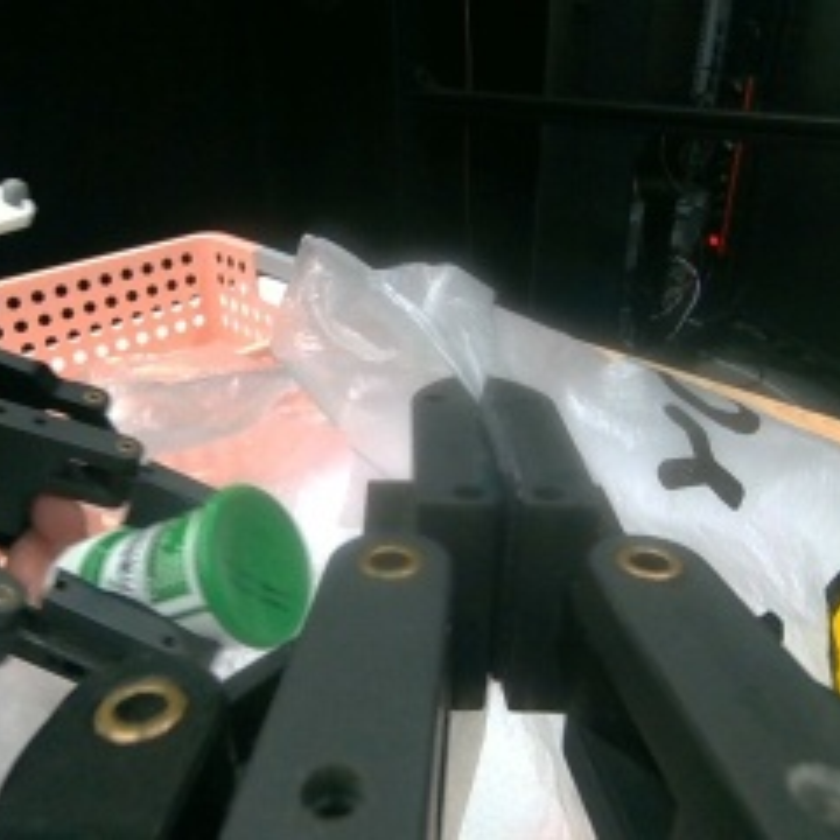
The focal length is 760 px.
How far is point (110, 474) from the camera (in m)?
0.210
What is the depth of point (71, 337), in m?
0.510
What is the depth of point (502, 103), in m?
1.232
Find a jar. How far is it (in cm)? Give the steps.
Position in the image: (204, 565)
Opposite edges: (169, 617), (230, 487)
Apparent span = sqrt((230 - 169)^2 + (617 - 487)^2) = 144 px
Physical span: about 3.1 cm
Depth = focal length * physical span / apparent span = 760 * 3.1 / 144 = 16.4 cm
